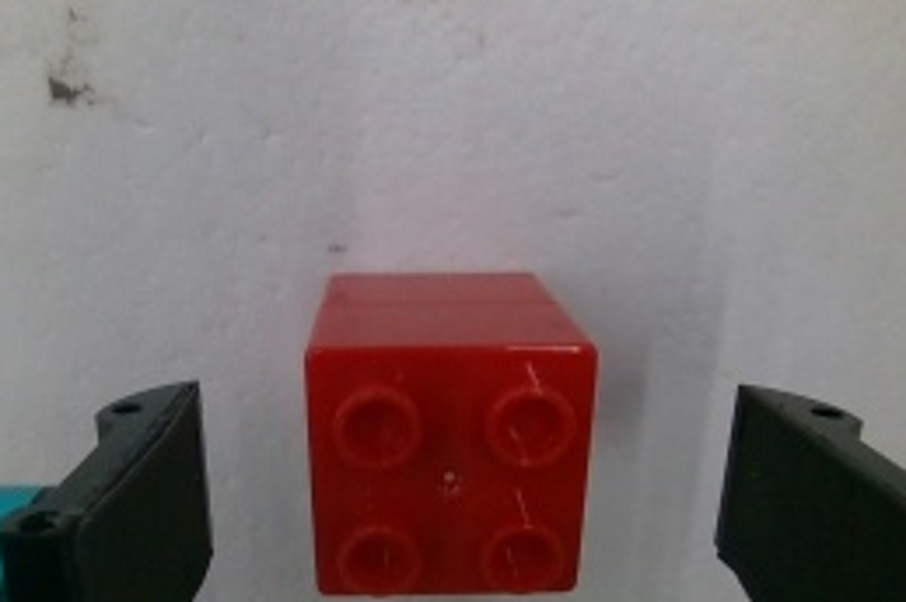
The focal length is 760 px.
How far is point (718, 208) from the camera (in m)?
0.114
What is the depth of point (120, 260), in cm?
11.5
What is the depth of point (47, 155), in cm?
10.9
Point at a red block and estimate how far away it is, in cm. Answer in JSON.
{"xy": [449, 435], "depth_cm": 8.2}
